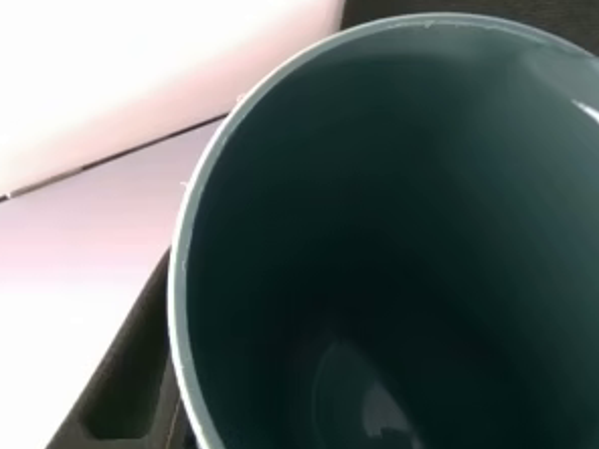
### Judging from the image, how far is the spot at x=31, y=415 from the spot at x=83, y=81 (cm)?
about 19.1 cm

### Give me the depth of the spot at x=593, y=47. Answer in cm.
about 27.2 cm

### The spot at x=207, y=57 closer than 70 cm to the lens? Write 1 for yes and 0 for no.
1

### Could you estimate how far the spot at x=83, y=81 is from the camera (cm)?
about 39.2 cm

